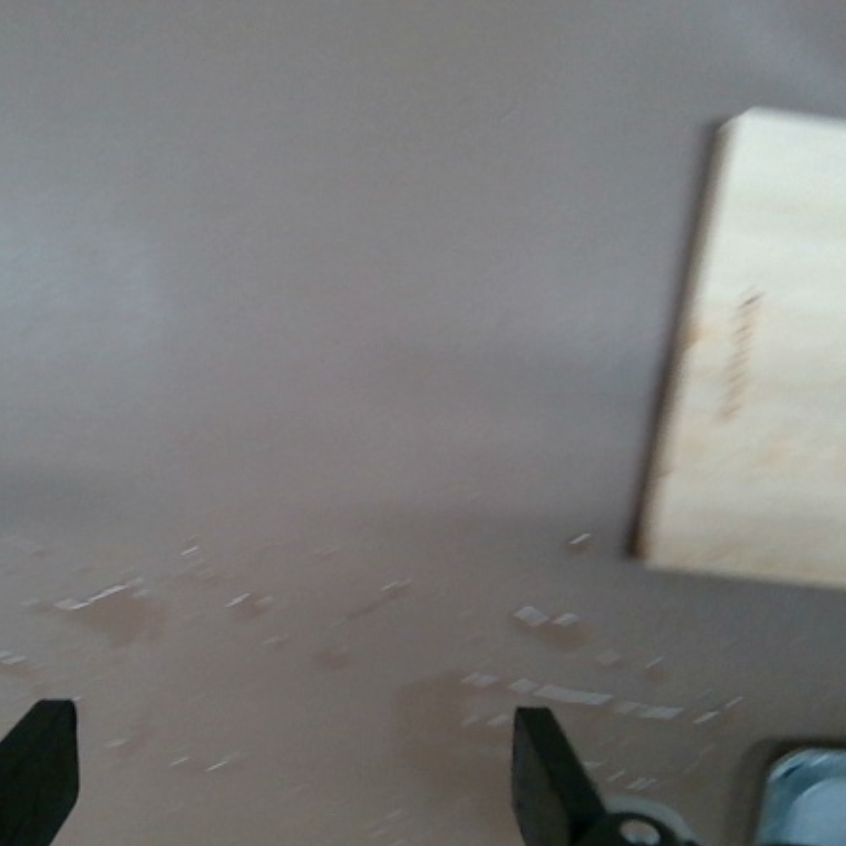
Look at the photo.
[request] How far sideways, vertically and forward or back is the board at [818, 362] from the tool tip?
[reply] Right: 10.3 inches, up: 3.8 inches and forward: 9.3 inches
